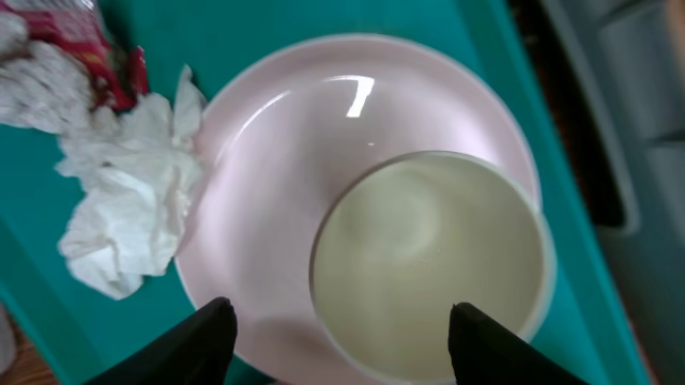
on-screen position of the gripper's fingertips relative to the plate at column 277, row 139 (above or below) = Below.
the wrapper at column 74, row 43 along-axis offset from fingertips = 4 inches.
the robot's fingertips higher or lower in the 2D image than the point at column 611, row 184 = Lower.
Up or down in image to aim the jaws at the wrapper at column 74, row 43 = Up.
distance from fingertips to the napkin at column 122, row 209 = 5 inches.
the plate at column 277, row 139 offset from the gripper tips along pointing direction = 4 inches.
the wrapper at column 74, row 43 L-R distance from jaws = Left by 5 inches.
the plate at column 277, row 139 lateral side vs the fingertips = Left.
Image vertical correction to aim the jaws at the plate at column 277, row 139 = Up.
